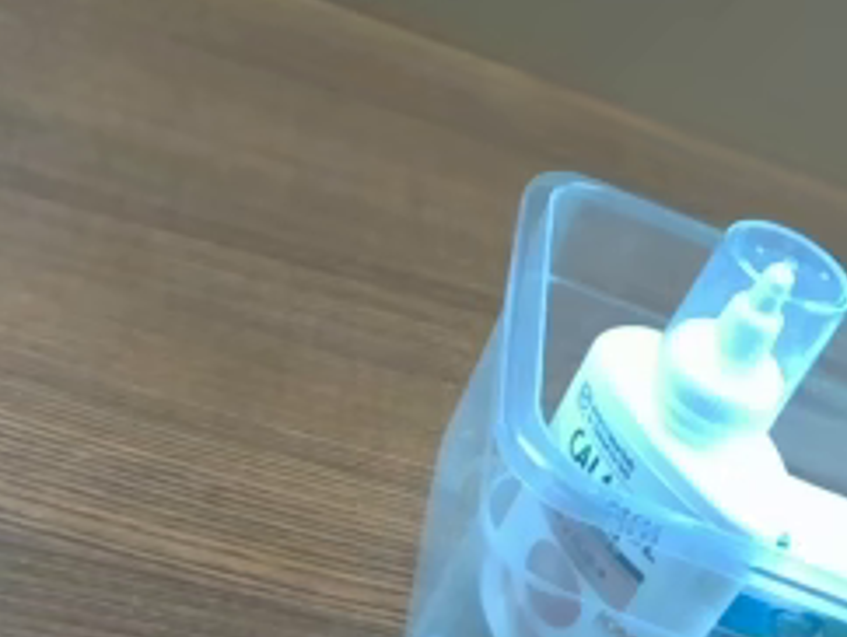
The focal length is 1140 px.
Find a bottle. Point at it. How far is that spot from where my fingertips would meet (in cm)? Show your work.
Where the fingertips would meet: at (462, 561), depth ≈ 9.5 cm
Bottle: at (603, 596), depth ≈ 23.5 cm
Ahead = object depth - fingertip depth = 23.5 - 9.5 = 14.0 cm
Right of the fingertips ≈ 2.8 cm
Down from the fingertips ≈ 5.7 cm
Distance = √(ahead² + right² + down²) = √(14.0² + 2.8² + 5.7²) = 15.4 cm
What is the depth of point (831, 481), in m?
0.375
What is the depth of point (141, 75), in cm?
47.9
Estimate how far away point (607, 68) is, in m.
0.642
